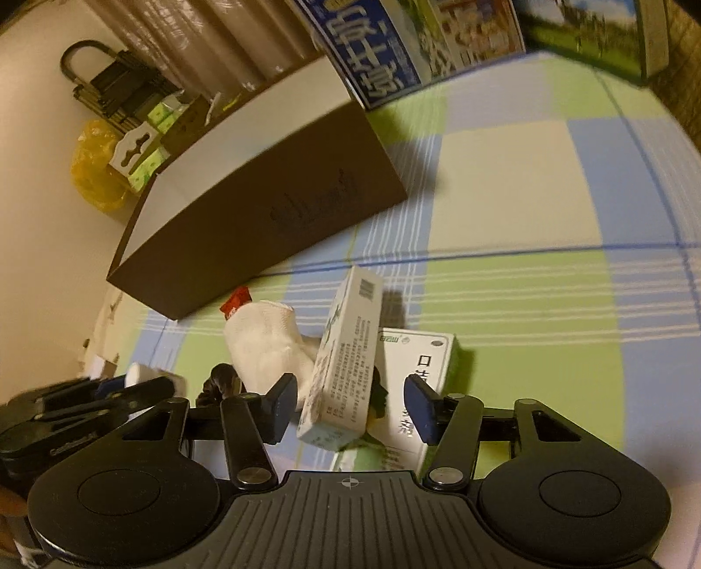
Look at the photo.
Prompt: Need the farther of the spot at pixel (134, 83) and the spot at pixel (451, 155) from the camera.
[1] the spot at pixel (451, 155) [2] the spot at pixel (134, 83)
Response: [2] the spot at pixel (134, 83)

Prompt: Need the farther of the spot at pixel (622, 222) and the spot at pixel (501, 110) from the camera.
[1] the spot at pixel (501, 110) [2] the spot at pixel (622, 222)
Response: [1] the spot at pixel (501, 110)

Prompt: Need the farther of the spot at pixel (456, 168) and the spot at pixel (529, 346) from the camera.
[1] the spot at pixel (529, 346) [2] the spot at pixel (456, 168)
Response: [2] the spot at pixel (456, 168)

